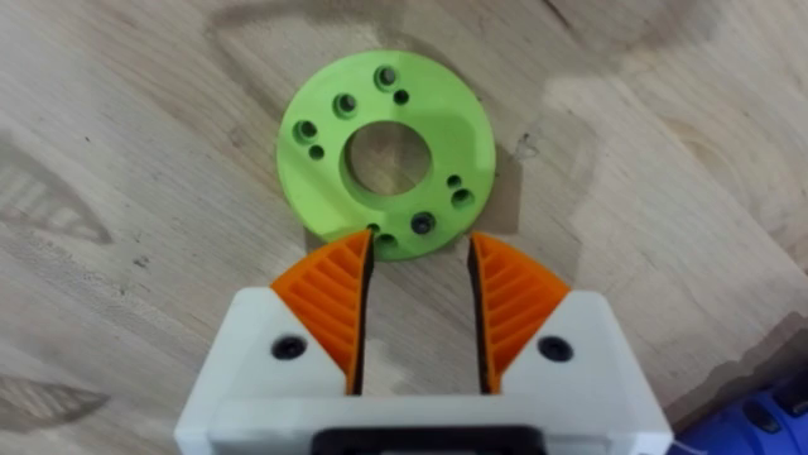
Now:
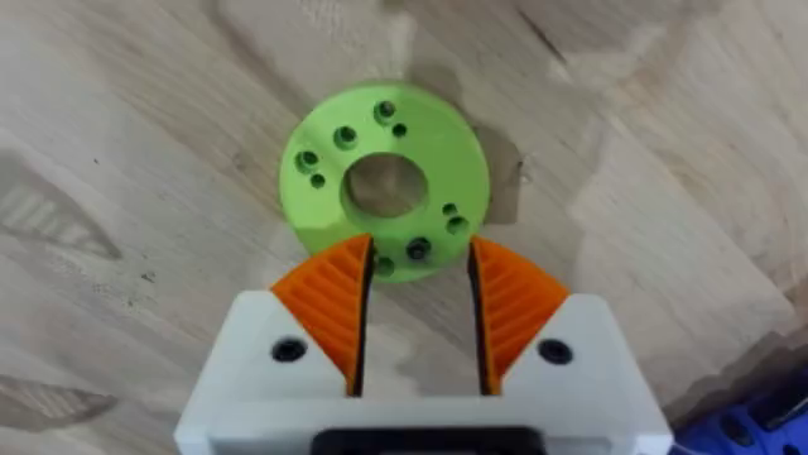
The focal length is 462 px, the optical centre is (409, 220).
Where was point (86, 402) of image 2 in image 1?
[76, 400]
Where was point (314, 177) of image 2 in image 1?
[313, 149]
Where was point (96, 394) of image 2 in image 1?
[86, 392]
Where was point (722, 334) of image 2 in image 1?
[740, 316]
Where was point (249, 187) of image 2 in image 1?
[245, 165]
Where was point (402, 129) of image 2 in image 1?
[404, 96]
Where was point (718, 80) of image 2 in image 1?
[729, 42]
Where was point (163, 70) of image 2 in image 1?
[157, 41]
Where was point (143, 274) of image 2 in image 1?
[135, 260]
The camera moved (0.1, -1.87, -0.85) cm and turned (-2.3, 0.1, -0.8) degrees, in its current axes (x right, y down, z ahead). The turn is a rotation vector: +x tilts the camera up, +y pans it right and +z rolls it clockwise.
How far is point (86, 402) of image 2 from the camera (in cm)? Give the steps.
Match in image 1: (76, 400)
Lens distortion: small
With the camera's turn undone = (76, 400) rotated by (2.3, -0.1, 0.8) degrees = (77, 375)
Disparity in y = 375 - 402 = -27 px
Pixels from centre = 375 - 220 = 155 px
Depth = (focal length * move down - pixels from centre * move ahead) / disparity = (462 * (-1.87) - 155 * (-0.85)) / (-27) = (-863.94 - (-131.75)) / (-27) = -732.19 / (-27) = 27.1 cm
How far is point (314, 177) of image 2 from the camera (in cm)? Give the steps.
Match in image 1: (313, 149)
Lens distortion: small
With the camera's turn undone = (313, 149) rotated by (2.3, -0.1, 0.8) degrees = (313, 129)
Disparity in y = 129 - 177 = -48 px
Pixels from centre = 129 - 220 = -91 px
Depth = (focal length * move down - pixels from centre * move ahead) / disparity = (462 * (-1.87) - (-91) * (-0.85)) / (-48) = (-863.94 - 77.35) / (-48) = -941.29 / (-48) = 19.6 cm
